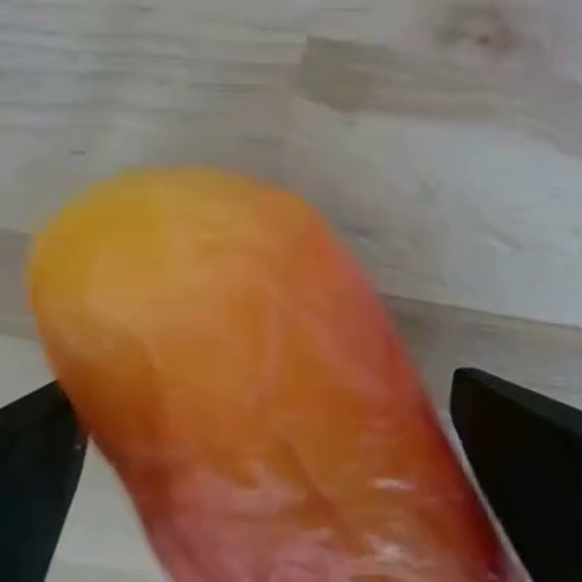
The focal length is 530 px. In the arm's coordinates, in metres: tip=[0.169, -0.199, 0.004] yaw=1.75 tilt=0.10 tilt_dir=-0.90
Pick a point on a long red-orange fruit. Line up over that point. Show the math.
Long red-orange fruit: pixel (233, 372)
Where the gripper would land: (269, 387)
Gap right in the picture: about -0.005 m
Gap up in the picture: about 0.024 m
Picture right, in the arm's axes = (cos(yaw), sin(yaw)) = (cos(1.75), sin(1.75)) = (-0.178, 0.984)
Picture up, in the arm's axes = (-sin(yaw), cos(yaw)) = (-0.984, -0.178)
Move = gap right * picture right + gap up * picture up = -0.005 * (-0.178, 0.984) + 0.024 * (-0.984, -0.178) = (-0.023, -0.009) m
New position = tip + move = (0.169, -0.199) + (-0.023, -0.009) = (0.146, -0.208) m
Distance to move = sqrt((-0.023)^2 + (-0.009)^2) = 0.025 m
Lined up to begin with (within 0.02 m)? 0.025 >= 0.02, so no
